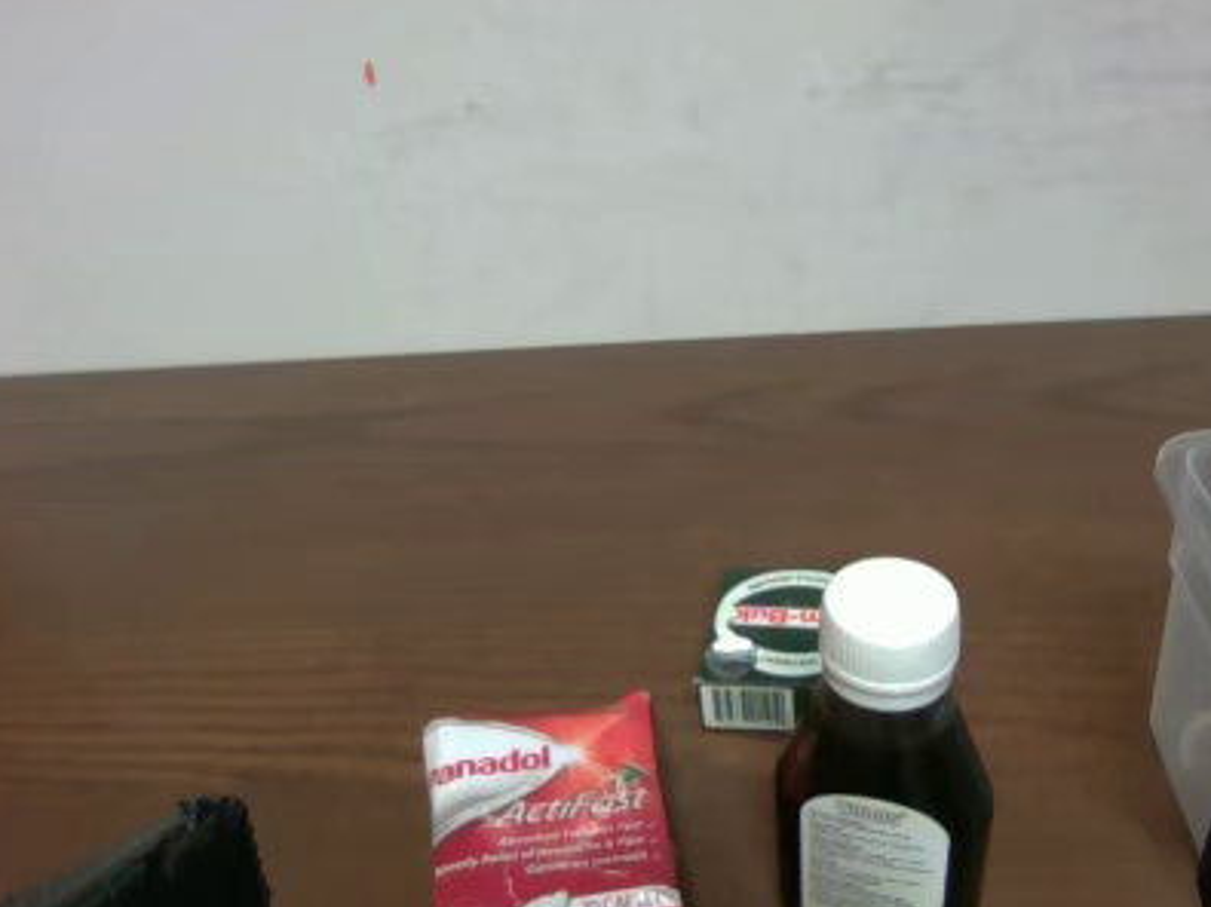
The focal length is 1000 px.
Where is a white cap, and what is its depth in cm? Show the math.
Pixel: (887, 599)
Edges: (889, 559), (889, 709)
Apparent span = 709 - 559 = 150 px
Real span ≈ 3.3 cm
Distance = focal length × real span / apparent span = 1000 × 3.3 / 150 = 22.0 cm
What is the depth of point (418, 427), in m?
0.546
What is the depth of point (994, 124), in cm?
55.0
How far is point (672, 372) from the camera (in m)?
0.583
